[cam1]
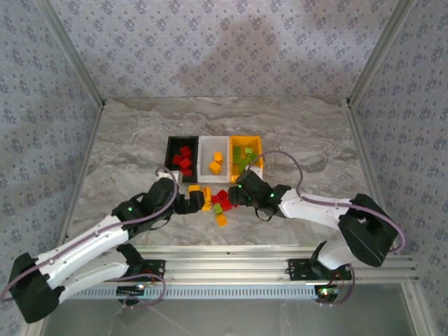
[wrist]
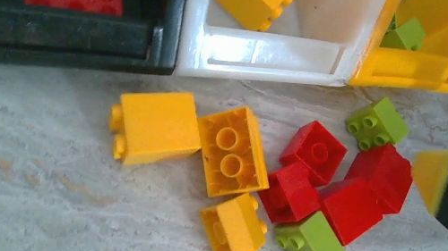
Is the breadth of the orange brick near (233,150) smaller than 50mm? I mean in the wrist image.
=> Yes
